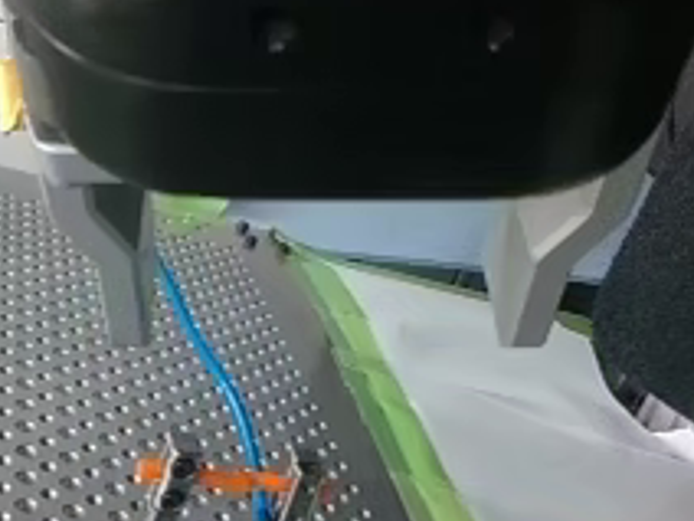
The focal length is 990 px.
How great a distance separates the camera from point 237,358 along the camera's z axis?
0.610 metres

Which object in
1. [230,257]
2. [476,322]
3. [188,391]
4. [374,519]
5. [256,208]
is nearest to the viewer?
[374,519]

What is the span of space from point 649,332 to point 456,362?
22.2 cm

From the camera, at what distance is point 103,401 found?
0.511 m

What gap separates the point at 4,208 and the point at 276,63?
669 mm

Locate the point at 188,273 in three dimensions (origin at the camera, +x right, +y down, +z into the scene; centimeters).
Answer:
(-11.5, 0.9, 71.1)

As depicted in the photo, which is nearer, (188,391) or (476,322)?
(188,391)

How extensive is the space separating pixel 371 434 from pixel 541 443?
6.12 inches

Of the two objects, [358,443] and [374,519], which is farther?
[358,443]

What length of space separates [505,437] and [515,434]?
1.9 cm

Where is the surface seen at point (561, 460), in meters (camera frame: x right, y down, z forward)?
(0.140, 0.132, 0.673)

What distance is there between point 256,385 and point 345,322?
159mm

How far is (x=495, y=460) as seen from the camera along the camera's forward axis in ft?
2.047

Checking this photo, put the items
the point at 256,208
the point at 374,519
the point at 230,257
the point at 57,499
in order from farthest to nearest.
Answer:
the point at 256,208, the point at 230,257, the point at 374,519, the point at 57,499

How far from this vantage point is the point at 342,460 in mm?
542

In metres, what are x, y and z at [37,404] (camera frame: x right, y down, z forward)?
(-0.153, 0.071, 0.480)

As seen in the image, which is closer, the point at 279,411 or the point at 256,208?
the point at 279,411

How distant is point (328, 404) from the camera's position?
599 millimetres

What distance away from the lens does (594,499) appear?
0.636 m

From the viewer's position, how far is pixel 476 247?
0.982 m

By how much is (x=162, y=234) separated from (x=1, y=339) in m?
0.254

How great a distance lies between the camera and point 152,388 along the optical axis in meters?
0.538

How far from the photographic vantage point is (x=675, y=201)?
898 mm
